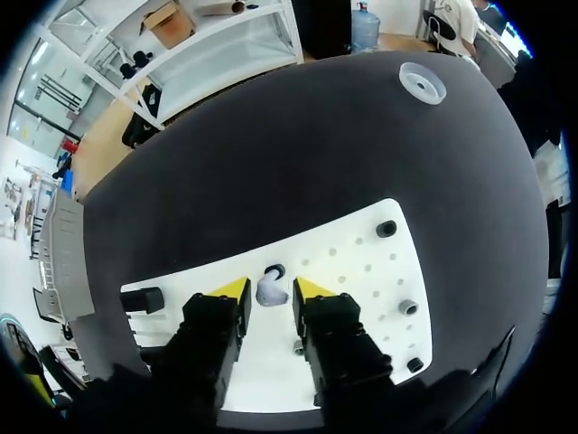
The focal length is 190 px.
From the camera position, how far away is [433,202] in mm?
119

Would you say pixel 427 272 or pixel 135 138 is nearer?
pixel 427 272

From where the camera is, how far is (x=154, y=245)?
165mm

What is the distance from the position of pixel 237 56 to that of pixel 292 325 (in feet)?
5.21

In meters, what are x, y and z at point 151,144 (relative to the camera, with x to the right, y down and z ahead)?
(-0.167, -0.088, 0.200)

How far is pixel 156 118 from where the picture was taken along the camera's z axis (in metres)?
1.10

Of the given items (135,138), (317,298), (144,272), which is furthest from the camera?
(135,138)

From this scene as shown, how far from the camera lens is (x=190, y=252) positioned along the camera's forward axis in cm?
15.5

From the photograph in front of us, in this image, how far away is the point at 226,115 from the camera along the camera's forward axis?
0.585 ft

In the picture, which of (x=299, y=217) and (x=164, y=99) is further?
(x=164, y=99)

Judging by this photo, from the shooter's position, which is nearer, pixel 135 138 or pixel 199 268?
pixel 199 268

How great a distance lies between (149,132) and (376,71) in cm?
157.9

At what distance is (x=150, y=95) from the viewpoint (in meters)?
1.17

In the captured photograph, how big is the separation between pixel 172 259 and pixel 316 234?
0.13 metres

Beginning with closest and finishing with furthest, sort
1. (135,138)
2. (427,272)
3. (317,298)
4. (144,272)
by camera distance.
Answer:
(317,298)
(427,272)
(144,272)
(135,138)

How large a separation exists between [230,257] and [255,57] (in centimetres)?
142.3

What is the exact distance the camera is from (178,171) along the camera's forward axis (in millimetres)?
176

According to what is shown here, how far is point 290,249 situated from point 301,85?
162mm

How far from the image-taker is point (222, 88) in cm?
104.8

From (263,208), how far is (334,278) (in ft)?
0.24

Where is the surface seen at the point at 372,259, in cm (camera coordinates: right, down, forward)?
(6.5, 3.3, 11.6)

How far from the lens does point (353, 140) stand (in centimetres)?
14.4

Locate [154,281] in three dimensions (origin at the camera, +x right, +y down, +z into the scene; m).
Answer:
(-0.121, 0.069, 0.150)
